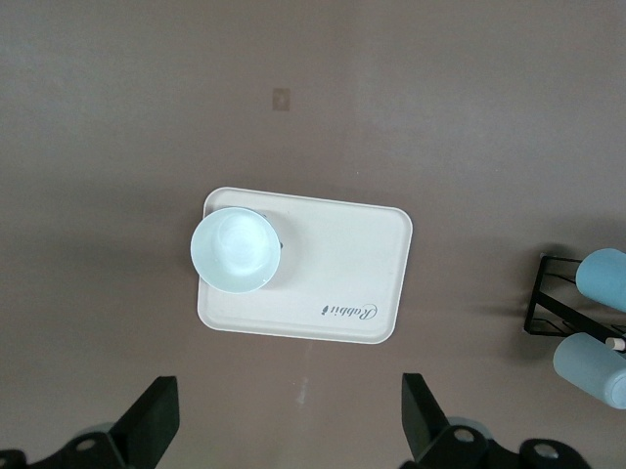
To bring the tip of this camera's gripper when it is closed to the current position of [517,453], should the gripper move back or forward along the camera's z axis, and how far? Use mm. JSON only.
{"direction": "back", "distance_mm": 62}

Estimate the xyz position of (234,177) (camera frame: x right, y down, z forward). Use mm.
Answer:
(-117, -88, 544)

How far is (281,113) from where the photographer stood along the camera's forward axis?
52.9cm

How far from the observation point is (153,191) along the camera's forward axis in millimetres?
542

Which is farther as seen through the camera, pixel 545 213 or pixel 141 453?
pixel 545 213

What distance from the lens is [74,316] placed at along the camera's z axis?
0.576 metres

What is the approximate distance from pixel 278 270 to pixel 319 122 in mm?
224

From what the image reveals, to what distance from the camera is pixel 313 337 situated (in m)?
0.603

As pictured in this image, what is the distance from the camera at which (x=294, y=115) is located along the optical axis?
531 millimetres

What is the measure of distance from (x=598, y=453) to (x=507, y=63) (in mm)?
705

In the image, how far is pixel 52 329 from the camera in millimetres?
578

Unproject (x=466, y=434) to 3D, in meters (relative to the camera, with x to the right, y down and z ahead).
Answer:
(0.041, 0.054, 0.103)

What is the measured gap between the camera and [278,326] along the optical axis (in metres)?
0.595

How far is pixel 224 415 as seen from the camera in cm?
62.7

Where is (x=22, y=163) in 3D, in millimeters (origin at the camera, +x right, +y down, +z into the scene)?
(-410, -105, 524)

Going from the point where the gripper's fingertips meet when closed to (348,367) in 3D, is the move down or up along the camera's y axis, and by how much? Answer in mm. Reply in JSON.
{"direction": "down", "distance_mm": 150}

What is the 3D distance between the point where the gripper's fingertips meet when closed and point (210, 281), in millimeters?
378

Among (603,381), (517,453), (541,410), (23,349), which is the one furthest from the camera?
(541,410)

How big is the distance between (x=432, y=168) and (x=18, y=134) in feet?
1.915

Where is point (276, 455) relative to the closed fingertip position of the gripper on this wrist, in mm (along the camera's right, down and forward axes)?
(-58, 313, 486)

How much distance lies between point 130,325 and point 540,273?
65.0 centimetres

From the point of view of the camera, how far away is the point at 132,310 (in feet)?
1.899

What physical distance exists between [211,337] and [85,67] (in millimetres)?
421

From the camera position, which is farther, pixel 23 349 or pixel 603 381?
pixel 23 349

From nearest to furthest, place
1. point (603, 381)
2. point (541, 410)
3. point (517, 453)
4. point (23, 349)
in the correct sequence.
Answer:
point (517, 453) → point (603, 381) → point (23, 349) → point (541, 410)

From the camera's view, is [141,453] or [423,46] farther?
[423,46]

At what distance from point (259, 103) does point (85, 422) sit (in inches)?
22.91
